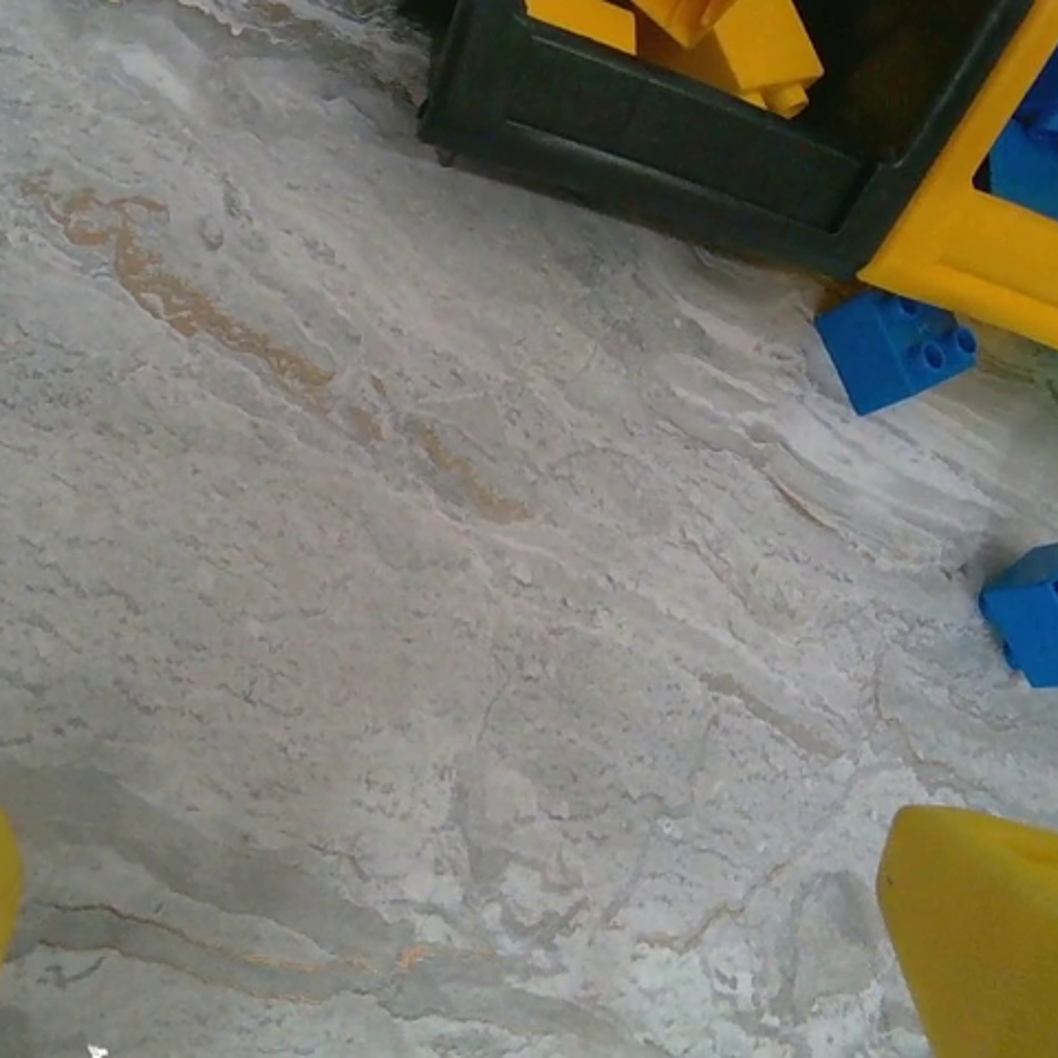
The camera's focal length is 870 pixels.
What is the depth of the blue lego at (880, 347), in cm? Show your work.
Real span ≈ 3.3 cm
Edges: (837, 367), (952, 316)
Span in the image = √((952 - 837)² + (367 - 316)²) = 126 px
Distance from the camera = focal length · real span / span in the image = 870 · 3.3 / 126 = 22.8 cm
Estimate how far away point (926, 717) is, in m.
0.234
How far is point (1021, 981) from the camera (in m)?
0.071
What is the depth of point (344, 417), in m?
0.186
